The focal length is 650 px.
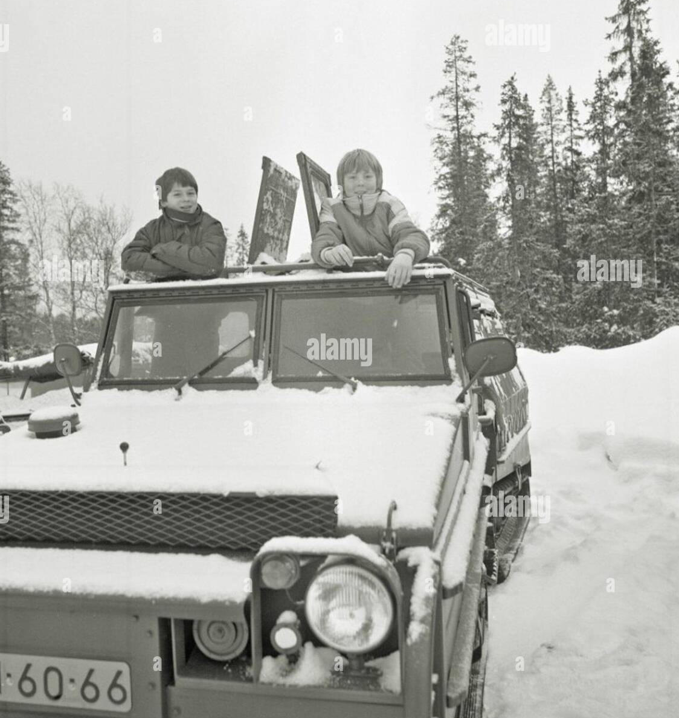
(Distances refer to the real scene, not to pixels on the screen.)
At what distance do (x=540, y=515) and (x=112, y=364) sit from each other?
4.42 meters

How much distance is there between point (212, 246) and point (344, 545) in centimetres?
274

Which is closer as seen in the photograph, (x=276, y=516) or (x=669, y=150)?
(x=276, y=516)

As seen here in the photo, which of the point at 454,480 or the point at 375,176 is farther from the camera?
the point at 375,176

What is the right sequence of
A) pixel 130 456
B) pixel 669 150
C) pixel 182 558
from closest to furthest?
pixel 182 558, pixel 130 456, pixel 669 150

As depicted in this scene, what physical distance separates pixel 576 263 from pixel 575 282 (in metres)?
1.03

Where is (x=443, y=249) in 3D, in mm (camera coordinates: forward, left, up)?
(29015, -4595, 4855)

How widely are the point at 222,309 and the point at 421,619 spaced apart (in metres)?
2.47

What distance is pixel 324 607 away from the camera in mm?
1860

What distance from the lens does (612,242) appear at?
93.6ft

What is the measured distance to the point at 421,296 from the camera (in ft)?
12.1

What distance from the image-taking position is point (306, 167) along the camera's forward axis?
16.6 ft

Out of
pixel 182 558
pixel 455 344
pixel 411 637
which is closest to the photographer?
pixel 411 637

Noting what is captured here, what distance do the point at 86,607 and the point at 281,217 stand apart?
384 cm

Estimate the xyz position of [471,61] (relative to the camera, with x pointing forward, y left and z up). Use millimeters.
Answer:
(28927, -5788, 13007)

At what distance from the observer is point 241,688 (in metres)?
1.89

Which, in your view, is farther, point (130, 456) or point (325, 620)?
point (130, 456)

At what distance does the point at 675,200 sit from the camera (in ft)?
86.6

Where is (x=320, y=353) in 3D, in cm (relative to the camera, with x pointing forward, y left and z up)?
(361, 11, 3)

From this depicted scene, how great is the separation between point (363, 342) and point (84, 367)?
72.0 inches

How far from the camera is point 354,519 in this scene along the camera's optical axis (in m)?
2.07

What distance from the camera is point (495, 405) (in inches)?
196

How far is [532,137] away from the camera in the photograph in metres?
29.1
